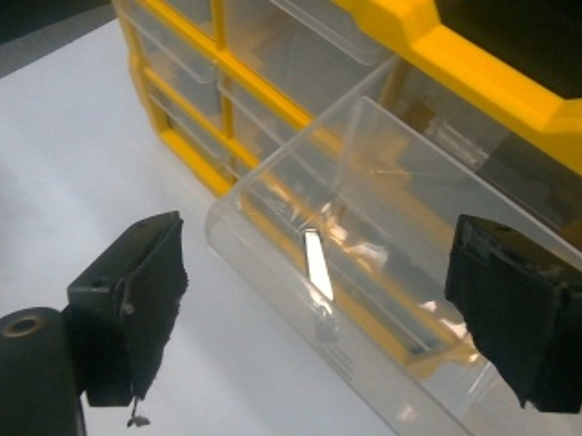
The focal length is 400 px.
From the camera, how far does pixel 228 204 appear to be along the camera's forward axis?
0.396 ft

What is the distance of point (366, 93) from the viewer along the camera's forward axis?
0.156 m

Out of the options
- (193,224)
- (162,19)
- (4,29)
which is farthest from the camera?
(4,29)

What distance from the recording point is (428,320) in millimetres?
291

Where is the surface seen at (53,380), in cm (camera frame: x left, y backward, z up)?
(3.1, -5.1, -2.2)

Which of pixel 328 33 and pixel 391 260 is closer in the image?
pixel 328 33

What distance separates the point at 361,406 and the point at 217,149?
0.895 feet

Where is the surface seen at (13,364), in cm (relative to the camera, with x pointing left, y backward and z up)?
(3.9, -5.3, -2.0)

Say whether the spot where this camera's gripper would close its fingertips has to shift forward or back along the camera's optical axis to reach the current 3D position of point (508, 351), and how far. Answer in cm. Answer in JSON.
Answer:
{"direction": "back", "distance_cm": 3.2}

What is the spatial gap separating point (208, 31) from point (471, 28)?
17.3 centimetres

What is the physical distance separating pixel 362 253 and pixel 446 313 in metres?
0.070

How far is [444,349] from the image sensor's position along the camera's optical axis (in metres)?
0.294

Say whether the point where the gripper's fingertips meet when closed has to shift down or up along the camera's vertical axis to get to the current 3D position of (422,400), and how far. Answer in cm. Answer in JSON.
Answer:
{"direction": "down", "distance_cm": 4.1}

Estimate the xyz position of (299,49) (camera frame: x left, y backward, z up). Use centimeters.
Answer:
(-0.4, -20.8, 8.9)

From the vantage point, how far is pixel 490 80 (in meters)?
0.135

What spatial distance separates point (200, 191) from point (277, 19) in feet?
0.921

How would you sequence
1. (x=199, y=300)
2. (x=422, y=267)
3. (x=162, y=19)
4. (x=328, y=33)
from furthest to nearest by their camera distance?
(x=199, y=300)
(x=162, y=19)
(x=422, y=267)
(x=328, y=33)

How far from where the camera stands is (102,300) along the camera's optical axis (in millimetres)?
64

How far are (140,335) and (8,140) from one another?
1.710 ft

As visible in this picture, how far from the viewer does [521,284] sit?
0.077 m

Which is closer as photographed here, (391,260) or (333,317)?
(333,317)

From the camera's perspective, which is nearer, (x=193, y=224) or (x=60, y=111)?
(x=193, y=224)

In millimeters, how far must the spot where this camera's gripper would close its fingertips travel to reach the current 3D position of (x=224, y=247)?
26

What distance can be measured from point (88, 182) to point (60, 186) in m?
0.031

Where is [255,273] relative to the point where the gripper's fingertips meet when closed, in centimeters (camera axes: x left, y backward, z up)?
(1.5, -0.4, -1.0)

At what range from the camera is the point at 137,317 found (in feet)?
0.234

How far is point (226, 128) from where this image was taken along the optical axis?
33.1 centimetres
